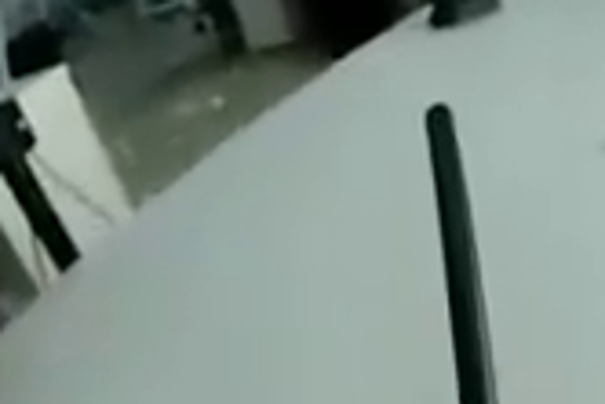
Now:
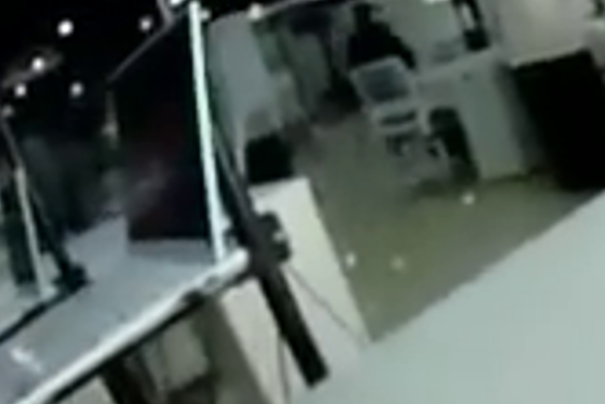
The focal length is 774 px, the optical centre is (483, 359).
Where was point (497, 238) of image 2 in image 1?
[255, 106]
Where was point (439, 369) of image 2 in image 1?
[185, 245]
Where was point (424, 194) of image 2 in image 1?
[193, 72]
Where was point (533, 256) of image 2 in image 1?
[278, 119]
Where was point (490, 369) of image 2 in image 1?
[235, 239]
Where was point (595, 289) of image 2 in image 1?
[343, 148]
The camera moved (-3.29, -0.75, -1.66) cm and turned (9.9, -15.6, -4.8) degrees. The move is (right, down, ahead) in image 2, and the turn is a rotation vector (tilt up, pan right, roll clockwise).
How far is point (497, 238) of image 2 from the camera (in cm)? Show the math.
Match in image 1: (255, 106)
Lens distortion: too large to triangulate
Estimated depth ≈ 337.1 cm
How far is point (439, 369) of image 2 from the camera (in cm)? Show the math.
Match in image 1: (185, 245)
Lens distortion: too large to triangulate
Estimated depth ≈ 70.2 cm
